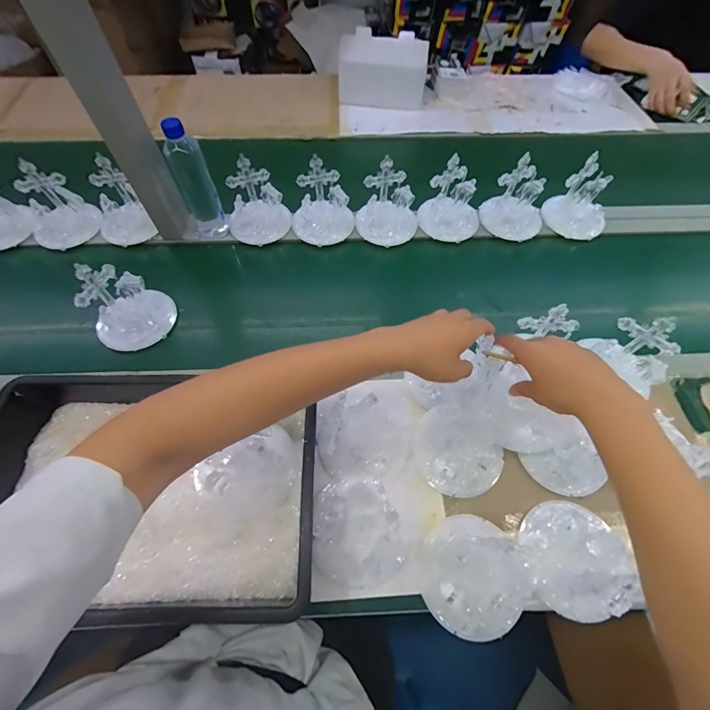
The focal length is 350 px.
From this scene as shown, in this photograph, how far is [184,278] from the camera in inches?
31.01

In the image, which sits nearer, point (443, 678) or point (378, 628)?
point (378, 628)

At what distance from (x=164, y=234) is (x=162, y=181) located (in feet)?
0.534

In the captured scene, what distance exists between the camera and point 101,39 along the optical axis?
464 millimetres

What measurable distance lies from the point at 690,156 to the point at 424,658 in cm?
161.8

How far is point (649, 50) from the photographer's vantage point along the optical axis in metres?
1.013

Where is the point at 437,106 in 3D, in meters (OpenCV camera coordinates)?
(0.236, -0.708, 1.008)

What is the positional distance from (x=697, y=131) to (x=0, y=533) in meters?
1.561

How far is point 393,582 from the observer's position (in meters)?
0.439

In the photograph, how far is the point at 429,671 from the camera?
96.3cm

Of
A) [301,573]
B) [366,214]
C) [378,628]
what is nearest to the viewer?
[301,573]

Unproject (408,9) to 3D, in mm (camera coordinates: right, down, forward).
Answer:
(309, -2014, 2058)

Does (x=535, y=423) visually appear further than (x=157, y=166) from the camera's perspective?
No

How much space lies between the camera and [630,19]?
1.119m

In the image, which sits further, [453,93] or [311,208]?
[453,93]

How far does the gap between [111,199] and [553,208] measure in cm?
92.4

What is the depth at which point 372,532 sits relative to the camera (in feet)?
1.468

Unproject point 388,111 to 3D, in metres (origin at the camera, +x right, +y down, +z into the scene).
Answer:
(0.094, -0.687, 0.998)

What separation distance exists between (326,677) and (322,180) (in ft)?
2.636

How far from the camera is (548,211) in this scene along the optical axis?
0.775m

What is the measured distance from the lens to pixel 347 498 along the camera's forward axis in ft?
1.543

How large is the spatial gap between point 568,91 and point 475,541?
50.01 inches

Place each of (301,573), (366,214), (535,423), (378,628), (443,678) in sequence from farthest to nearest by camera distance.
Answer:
1. (443,678)
2. (366,214)
3. (378,628)
4. (535,423)
5. (301,573)
